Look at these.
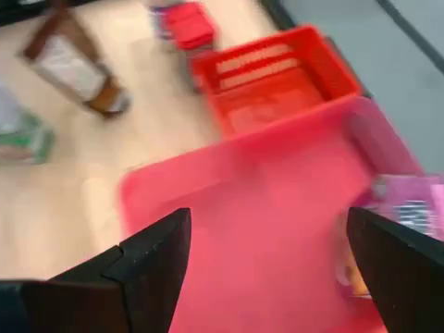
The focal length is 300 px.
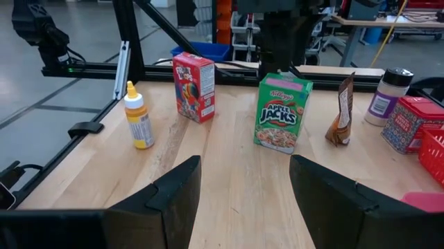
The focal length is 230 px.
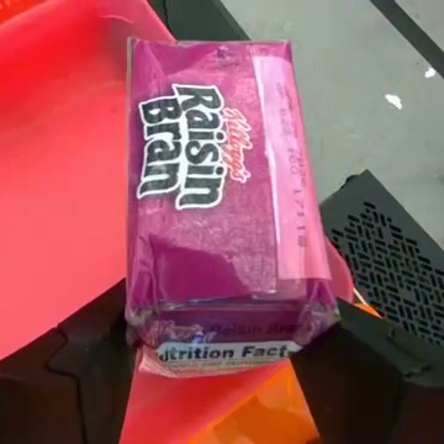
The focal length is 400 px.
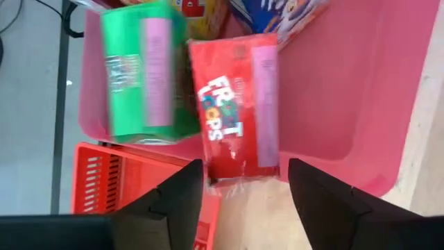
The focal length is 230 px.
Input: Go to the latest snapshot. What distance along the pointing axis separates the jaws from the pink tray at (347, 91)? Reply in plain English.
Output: The fingertips would draw level with the pink tray at (347, 91) after a forward move of 9.9cm.
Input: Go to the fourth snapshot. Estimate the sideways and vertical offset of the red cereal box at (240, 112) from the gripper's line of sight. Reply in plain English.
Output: To line the gripper up with the red cereal box at (240, 112), it should move 0.3cm left and 2.8cm up.
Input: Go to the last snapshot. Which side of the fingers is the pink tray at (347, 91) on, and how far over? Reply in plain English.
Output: Measured left/right from the fingertips, the pink tray at (347, 91) sits 9.8cm right.
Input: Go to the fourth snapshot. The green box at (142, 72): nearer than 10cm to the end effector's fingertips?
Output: Yep
